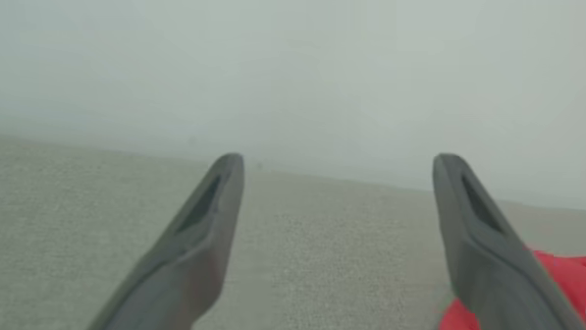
The surface at <437, 111> lies at a distance from the surface at <147, 63> of about 14 inches.
In this image, the depth of the surface at <452, 52> is roughly 23 inches.
Seen from the camera, the surface at <302, 113> lies at a depth of 23 inches.
Between the surface at <174, 69> and the surface at <129, 232>, the lens is nearest to the surface at <129, 232>.
The estimated depth of the surface at <457, 95> from the camera is 24 inches.
Between the surface at <437, 111> and the surface at <147, 63>, the one closer to the camera is the surface at <147, 63>.
The 3D distance between the surface at <174, 69> and the surface at <452, 52> comes to 13 inches.
